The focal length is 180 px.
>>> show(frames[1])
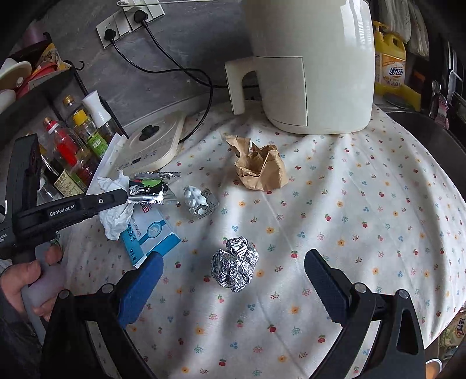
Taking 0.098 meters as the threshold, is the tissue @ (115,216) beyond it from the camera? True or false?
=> true
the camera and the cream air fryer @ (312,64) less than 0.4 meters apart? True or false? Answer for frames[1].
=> true
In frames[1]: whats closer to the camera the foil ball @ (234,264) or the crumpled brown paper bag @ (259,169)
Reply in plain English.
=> The foil ball is in front.
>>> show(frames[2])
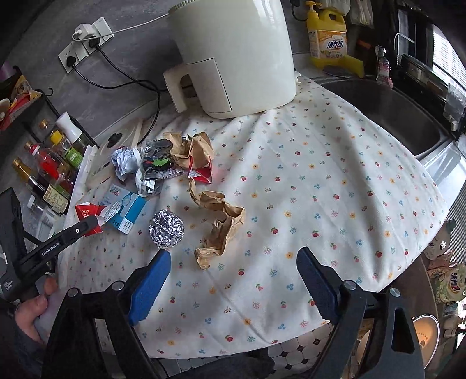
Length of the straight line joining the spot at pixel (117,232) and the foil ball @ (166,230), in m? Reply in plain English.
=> Looks like 0.139 meters.
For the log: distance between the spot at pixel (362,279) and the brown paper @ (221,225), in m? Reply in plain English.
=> Roughly 0.163 meters.
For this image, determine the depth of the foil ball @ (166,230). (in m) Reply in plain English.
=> Roughly 0.196 meters.
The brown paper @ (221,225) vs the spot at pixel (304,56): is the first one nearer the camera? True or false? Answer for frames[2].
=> true
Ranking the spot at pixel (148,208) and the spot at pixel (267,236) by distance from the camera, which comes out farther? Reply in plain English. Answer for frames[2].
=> the spot at pixel (148,208)
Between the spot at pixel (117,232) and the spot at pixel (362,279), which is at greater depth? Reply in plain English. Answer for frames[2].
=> The spot at pixel (117,232), by depth.
